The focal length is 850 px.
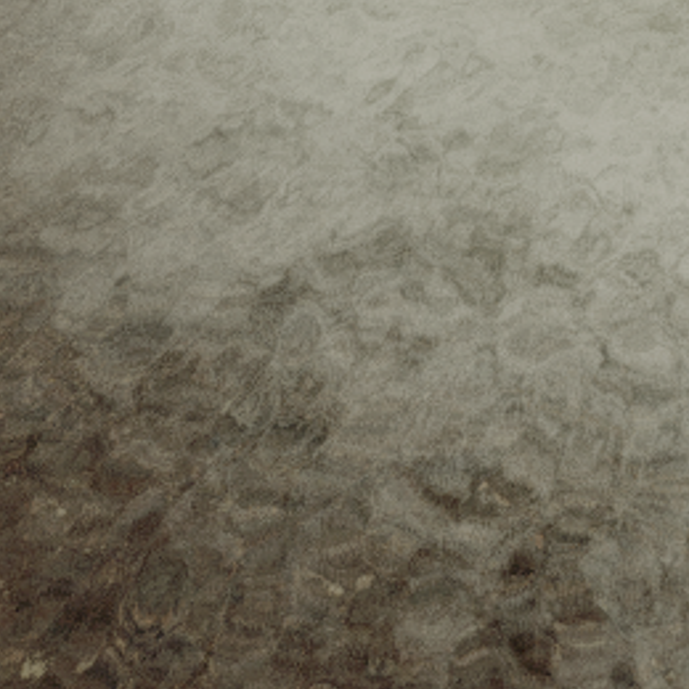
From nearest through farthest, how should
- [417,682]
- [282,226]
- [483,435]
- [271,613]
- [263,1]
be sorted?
1. [417,682]
2. [271,613]
3. [483,435]
4. [282,226]
5. [263,1]

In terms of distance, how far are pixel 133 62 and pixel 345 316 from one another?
3.16 m

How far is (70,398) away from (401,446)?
5.30 feet

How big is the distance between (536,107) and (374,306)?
5.92 ft

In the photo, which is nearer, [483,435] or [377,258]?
[483,435]

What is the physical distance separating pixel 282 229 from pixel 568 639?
2.64 metres

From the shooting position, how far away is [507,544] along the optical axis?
3.23 m

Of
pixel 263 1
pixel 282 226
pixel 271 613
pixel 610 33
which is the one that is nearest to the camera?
pixel 271 613

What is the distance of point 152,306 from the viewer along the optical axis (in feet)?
14.7

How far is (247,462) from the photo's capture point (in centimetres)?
375

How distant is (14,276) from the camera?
486cm

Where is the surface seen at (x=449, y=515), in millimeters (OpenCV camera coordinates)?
(430, 655, 3372)

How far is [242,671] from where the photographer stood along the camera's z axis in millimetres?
3170

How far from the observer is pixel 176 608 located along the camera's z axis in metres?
3.39

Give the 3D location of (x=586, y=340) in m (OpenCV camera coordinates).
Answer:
(1.12, -0.03, 3.77)

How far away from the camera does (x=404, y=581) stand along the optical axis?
10.6 ft

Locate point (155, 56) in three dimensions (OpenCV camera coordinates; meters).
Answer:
(-1.33, -2.10, 6.18)

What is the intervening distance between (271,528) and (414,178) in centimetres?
218

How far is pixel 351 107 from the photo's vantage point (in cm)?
533

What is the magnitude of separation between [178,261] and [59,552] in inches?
65.0

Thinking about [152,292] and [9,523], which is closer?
[9,523]

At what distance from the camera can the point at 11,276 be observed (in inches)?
191

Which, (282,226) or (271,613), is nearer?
(271,613)
